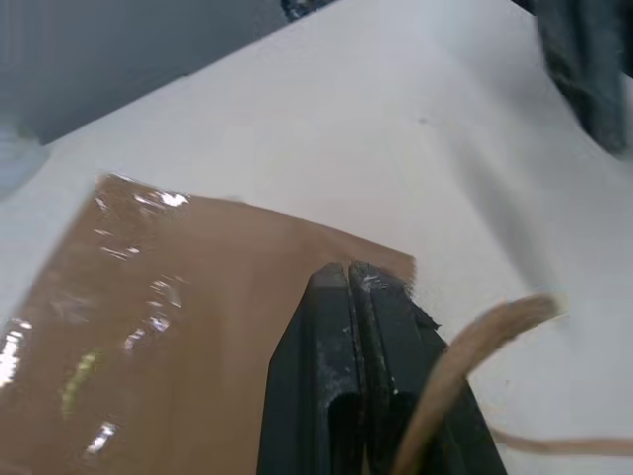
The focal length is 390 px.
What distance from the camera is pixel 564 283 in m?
0.17

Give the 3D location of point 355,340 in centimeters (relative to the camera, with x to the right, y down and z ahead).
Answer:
(0.6, 1.7, 6.8)

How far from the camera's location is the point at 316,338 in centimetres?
6.6

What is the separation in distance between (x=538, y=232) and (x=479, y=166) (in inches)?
2.26

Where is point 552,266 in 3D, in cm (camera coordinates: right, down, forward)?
(10.3, 1.1, 17.3)

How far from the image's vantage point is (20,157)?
570 millimetres

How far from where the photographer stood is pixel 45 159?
60.4cm

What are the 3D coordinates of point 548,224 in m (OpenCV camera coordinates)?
(0.110, -0.008, 0.187)

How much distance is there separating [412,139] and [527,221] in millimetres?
104

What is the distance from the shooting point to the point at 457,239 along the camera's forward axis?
0.20 metres

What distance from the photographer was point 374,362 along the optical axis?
2.45 inches

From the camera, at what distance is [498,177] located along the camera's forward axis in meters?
0.22

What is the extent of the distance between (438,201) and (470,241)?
35mm

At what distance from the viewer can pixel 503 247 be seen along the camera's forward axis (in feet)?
0.61

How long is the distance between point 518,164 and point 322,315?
190 mm

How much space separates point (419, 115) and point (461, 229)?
0.382 ft

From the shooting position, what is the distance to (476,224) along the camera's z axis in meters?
0.20
